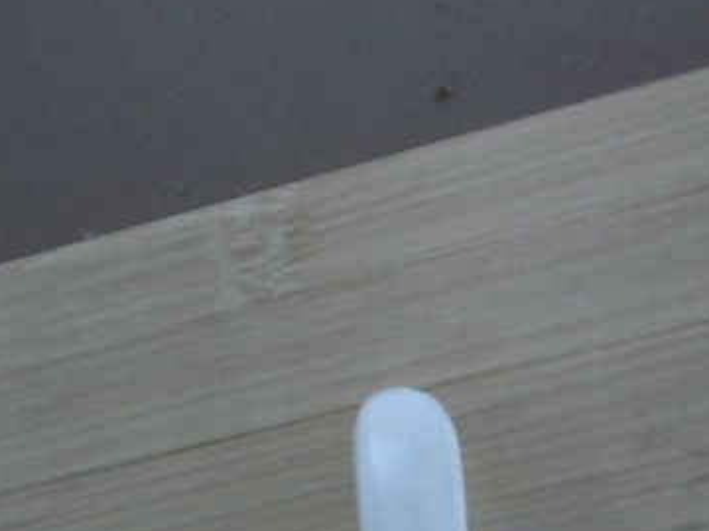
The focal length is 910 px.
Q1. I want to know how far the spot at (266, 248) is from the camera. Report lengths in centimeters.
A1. Roughly 16.3 centimetres.

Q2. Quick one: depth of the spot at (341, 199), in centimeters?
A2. Roughly 16.3 centimetres.

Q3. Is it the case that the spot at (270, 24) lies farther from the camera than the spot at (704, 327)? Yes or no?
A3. Yes.

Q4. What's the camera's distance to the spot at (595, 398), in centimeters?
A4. Roughly 15.8 centimetres.

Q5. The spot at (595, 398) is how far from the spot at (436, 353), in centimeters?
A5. Roughly 2.9 centimetres.

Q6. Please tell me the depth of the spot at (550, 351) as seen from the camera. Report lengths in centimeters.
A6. Roughly 15.9 centimetres.

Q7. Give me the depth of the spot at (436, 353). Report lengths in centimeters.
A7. Roughly 16.1 centimetres.

